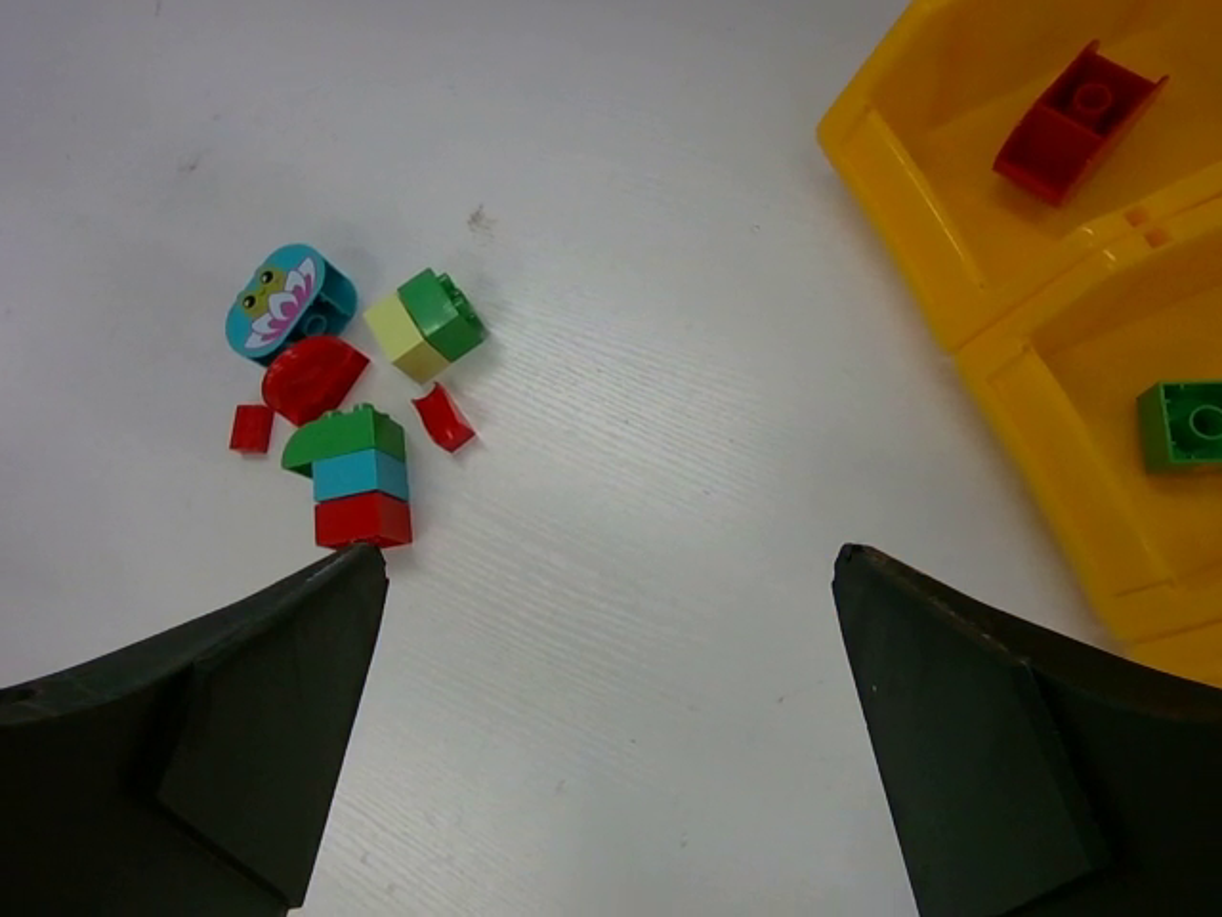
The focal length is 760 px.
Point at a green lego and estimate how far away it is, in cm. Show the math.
Position in the image: (1177, 411)
Edges: (1179, 383), (1179, 470)
Size in pixels = 470 - 383 = 87 px
True size ≈ 3.3 cm
Distance = focal length · true size / size in pixels = 760 · 3.3 / 87 = 28.8 cm
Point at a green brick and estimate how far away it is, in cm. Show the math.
Position in the image: (440, 306)
Edges: (419, 276), (467, 352)
Size in pixels = √((467 - 419)² + (352 - 276)²) = 90 px
True size ≈ 4.1 cm
Distance = focal length · true size / size in pixels = 760 · 4.1 / 90 = 34.6 cm
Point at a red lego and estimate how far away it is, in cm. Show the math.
Position in the image: (371, 516)
Edges: (316, 519), (409, 519)
Size in pixels = 409 - 316 = 93 px
True size ≈ 4.0 cm
Distance = focal length · true size / size in pixels = 760 · 4.0 / 93 = 32.7 cm
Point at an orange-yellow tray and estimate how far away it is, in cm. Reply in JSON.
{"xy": [1066, 306], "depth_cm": 25.4}
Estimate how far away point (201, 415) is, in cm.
39.4
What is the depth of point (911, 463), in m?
0.313
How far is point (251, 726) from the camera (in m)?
0.098
